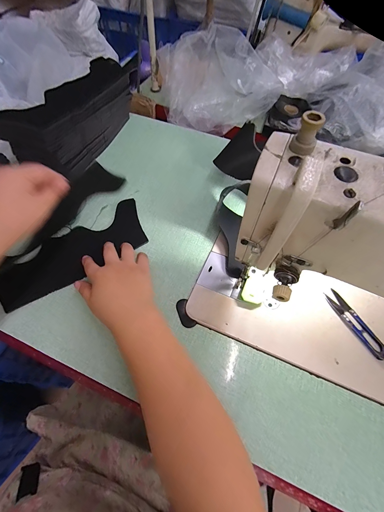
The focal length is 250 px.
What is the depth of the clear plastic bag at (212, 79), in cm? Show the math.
Opposite edges: (161, 86), (282, 86)
Real size ≈ 31.3 cm
Apparent size = 282 − 161 = 121 px
Distance from the camera = focal length × real size ÷ apparent size = 250 × 31.3 ÷ 121 = 64.7 cm
